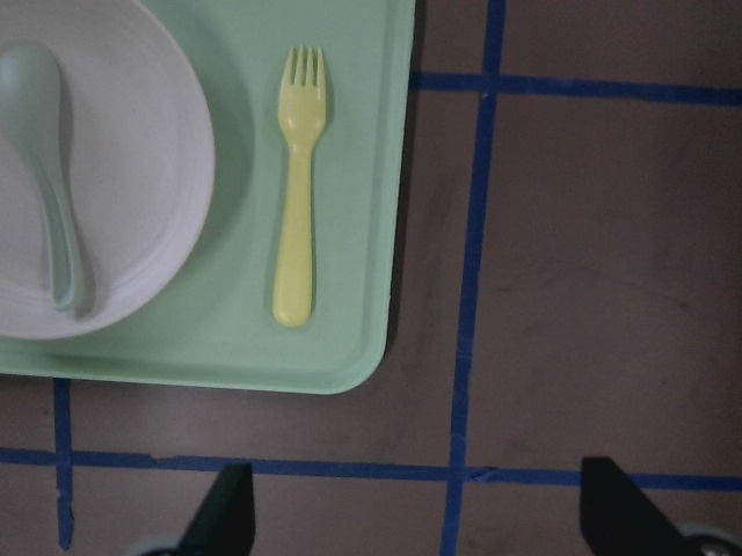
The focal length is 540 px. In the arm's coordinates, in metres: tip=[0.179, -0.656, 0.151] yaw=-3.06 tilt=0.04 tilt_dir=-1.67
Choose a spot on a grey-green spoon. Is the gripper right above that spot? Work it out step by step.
Grey-green spoon: at (29, 70)
Spot straight below the gripper: (394, 356)
Error right in the picture ≈ -0.194 m
Error up in the picture ≈ 0.166 m
Picture right, in the arm's axes = (cos(yaw), sin(yaw)) = (cos(-3.06), sin(-3.06)) = (-0.997, -0.082)
Picture up, in the arm's axes = (-sin(yaw), cos(yaw)) = (0.082, -0.997)
Move = error right × picture right + error up × picture up = -0.194 × (-0.997, -0.082) + 0.166 × (0.082, -0.997) = (0.207, -0.150) m
Goal = tip + move = (0.179, -0.656) + (0.207, -0.150) = (0.386, -0.806) m
Length of the move = √(0.207² + (-0.150)²) = 0.256 m
Lined up (within 0.02 m)? 0.256 ≥ 0.02, so no
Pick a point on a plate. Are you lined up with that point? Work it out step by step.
Plate: at (137, 138)
Spot straight below the gripper: (394, 356)
Error right in the picture ≈ -0.141 m
Error up in the picture ≈ 0.130 m
Picture right, in the arm's axes = (cos(yaw), sin(yaw)) = (cos(-3.06), sin(-3.06)) = (-0.997, -0.082)
Picture up, in the arm's axes = (-sin(yaw), cos(yaw)) = (0.082, -0.997)
Move = error right × picture right + error up × picture up = -0.141 × (-0.997, -0.082) + 0.130 × (0.082, -0.997) = (0.151, -0.118) m
Goal = tip + move = (0.179, -0.656) + (0.151, -0.118) = (0.330, -0.774) m
Length of the move = √(0.151² + (-0.118)²) = 0.192 m
Lined up (within 0.02 m)? 0.192 ≥ 0.02, so no
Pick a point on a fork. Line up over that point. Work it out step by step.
Fork: at (303, 99)
Spot straight below the gripper: (394, 356)
Error right in the picture ≈ -0.047 m
Error up in the picture ≈ 0.147 m
Picture right, in the arm's axes = (cos(yaw), sin(yaw)) = (cos(-3.06), sin(-3.06)) = (-0.997, -0.082)
Picture up, in the arm's axes = (-sin(yaw), cos(yaw)) = (0.082, -0.997)
Move = error right × picture right + error up × picture up = -0.047 × (-0.997, -0.082) + 0.147 × (0.082, -0.997) = (0.059, -0.143) m
Goal = tip + move = (0.179, -0.656) + (0.059, -0.143) = (0.238, -0.799) m
Length of the move = √(0.059² + (-0.143)²) = 0.155 m
Lined up before the move (within 0.02 m)? 0.155 ≥ 0.02, so no
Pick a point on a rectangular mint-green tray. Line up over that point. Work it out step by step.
Rectangular mint-green tray: at (206, 333)
Spot straight below the gripper: (394, 356)
Error right in the picture ≈ -0.111 m
Error up in the picture ≈ 0.017 m
Picture right, in the arm's axes = (cos(yaw), sin(yaw)) = (cos(-3.06), sin(-3.06)) = (-0.997, -0.082)
Picture up, in the arm's axes = (-sin(yaw), cos(yaw)) = (0.082, -0.997)
Move = error right × picture right + error up × picture up = -0.111 × (-0.997, -0.082) + 0.017 × (0.082, -0.997) = (0.112, -0.008) m
Goal = tip + move = (0.179, -0.656) + (0.112, -0.008) = (0.291, -0.664) m
Length of the move = √(0.112² + (-0.008)²) = 0.112 m
Lined up before the move (within 0.02 m)? 0.112 ≥ 0.02, so no
